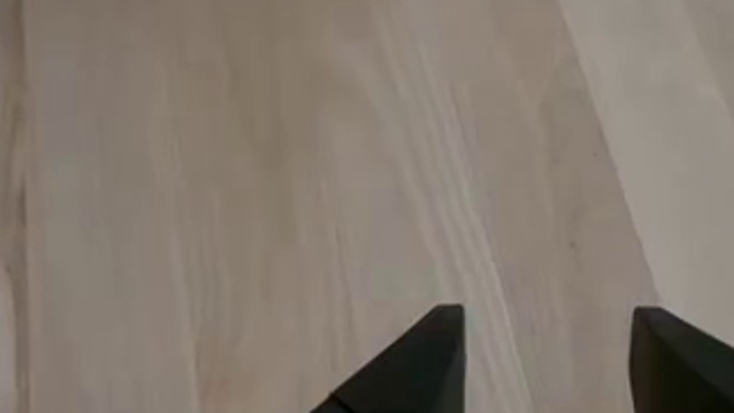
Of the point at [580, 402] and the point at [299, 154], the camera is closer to the point at [580, 402].
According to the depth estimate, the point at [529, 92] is 10 inches from the camera.
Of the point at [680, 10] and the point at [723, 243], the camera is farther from the point at [680, 10].
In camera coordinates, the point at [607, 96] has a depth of 10 inches.
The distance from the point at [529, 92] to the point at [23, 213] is 7 inches.
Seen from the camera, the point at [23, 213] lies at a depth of 10 inches.
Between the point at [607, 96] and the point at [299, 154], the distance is 4 inches.
